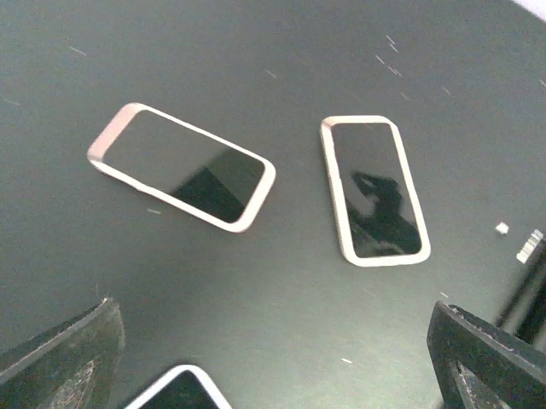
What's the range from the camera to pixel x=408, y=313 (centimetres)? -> 28.3 cm
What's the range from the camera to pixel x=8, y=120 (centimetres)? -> 31.1 cm
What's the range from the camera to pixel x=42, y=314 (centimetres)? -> 25.0 cm
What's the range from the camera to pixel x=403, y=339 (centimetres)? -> 27.4 cm
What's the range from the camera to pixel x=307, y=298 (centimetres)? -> 27.8 cm
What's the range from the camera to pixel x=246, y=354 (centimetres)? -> 25.6 cm
